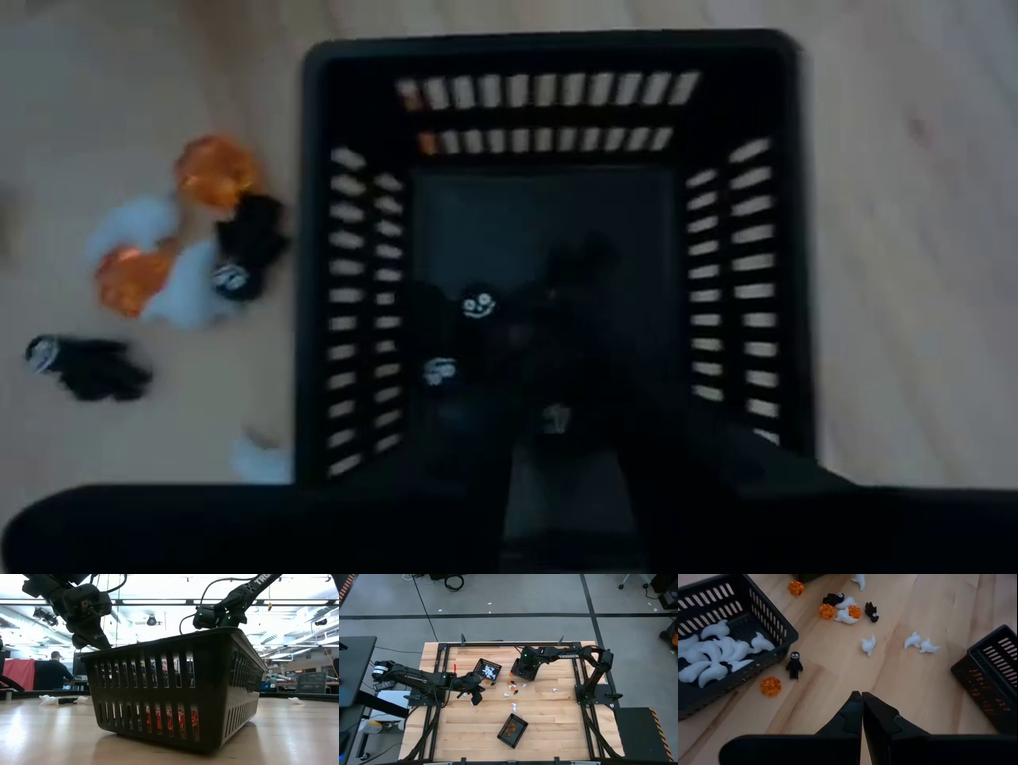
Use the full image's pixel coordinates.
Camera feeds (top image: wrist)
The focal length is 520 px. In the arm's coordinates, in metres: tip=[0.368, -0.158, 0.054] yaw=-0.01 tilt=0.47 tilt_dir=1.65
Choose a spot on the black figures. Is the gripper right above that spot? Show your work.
Black figures: pixel (591, 263)
Spot straight below the gripper: (553, 368)
Offset right in the image ≈ 0.013 m
Offset up in the image ≈ 0.031 m
Image right, in the arm's axes = (cos(yaw), sin(yaw)) = (cos(-0.01), sin(-0.01)) = (1.000, -0.010)
Image up, in the arm's axes = (-sin(yaw), cos(yaw)) = (0.010, 1.000)
Move = offset right × image right + offset up × image up = 0.013 × (1.000, -0.010) + 0.031 × (0.010, 1.000) = (0.013, 0.031) m
New position = tip + move = (0.368, -0.158) + (0.013, 0.031) = (0.381, -0.127) m
Length of the move = √(0.013² + 0.031²) = 0.034 m
Lined up (within 0.02 m)? 0.034 ≥ 0.02, so no
